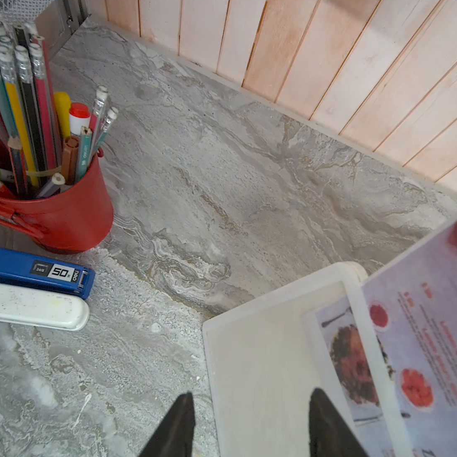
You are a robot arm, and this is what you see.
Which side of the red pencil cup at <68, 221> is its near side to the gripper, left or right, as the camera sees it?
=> Right.
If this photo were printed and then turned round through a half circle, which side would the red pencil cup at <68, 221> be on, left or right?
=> Right.
